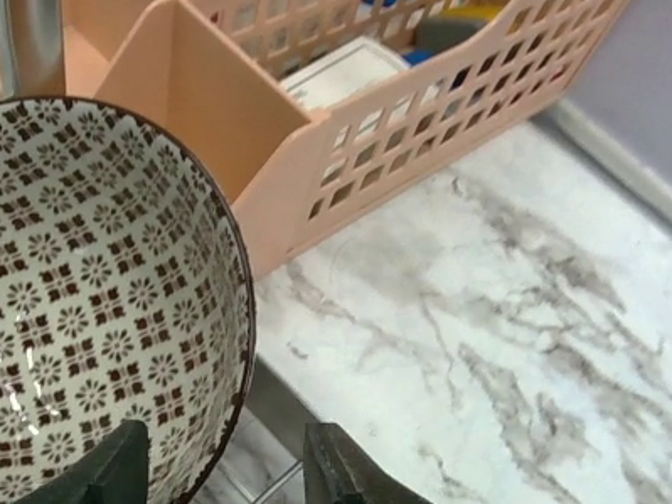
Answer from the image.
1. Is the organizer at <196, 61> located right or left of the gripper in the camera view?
left
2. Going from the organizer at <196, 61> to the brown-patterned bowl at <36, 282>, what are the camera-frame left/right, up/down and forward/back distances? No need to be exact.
43 millimeters to the left, 96 millimeters down, 65 millimeters back
